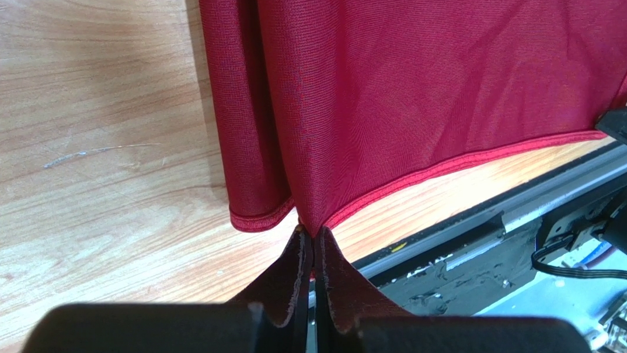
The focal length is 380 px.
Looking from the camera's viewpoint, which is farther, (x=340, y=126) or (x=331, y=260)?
(x=340, y=126)

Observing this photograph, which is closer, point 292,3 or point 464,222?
point 292,3

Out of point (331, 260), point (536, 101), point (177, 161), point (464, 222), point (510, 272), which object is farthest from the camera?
point (510, 272)

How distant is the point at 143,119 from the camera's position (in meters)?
0.12

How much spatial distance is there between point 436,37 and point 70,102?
0.13 metres

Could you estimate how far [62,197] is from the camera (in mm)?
126

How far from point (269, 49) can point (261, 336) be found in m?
0.10

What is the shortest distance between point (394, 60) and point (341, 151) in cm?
4.2

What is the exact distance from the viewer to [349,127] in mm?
155

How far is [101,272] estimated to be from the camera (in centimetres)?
14.9

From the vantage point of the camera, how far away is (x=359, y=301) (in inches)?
3.05

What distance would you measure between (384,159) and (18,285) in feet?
0.50

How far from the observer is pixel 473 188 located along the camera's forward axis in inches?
9.36

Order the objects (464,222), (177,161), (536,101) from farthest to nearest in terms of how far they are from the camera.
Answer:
(464,222), (536,101), (177,161)

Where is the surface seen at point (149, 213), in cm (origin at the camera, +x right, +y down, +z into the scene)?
(-6.2, 1.4, 14.4)

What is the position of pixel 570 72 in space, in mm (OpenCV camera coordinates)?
(139, -57, 204)

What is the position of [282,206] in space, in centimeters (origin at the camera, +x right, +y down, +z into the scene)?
(-1.2, 1.2, 15.5)

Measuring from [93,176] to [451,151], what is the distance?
0.16 metres

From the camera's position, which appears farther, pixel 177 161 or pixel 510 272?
pixel 510 272

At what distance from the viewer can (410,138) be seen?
17.7cm

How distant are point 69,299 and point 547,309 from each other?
515 mm

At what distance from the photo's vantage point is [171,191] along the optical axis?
14.3 cm

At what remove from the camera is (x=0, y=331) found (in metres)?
0.14
